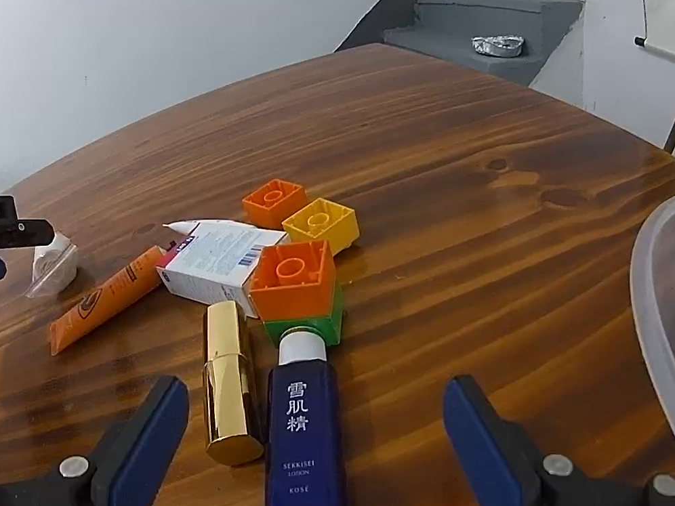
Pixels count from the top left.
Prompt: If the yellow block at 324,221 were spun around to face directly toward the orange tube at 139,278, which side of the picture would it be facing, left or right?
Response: left

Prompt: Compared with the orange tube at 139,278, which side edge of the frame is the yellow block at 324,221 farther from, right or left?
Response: left

